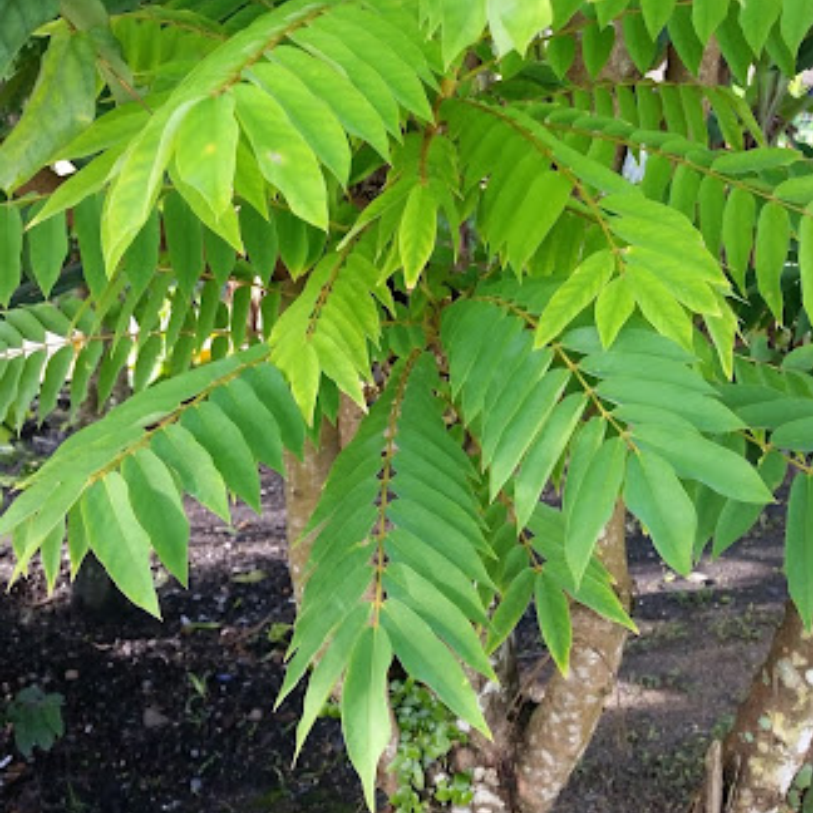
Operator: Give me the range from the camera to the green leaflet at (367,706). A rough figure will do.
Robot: Around 33 inches.
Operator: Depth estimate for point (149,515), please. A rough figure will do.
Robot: Around 35 inches.
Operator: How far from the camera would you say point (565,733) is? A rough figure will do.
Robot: Around 55 inches.
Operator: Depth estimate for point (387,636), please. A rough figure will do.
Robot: Around 33 inches.
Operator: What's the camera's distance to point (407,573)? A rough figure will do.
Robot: Around 34 inches.
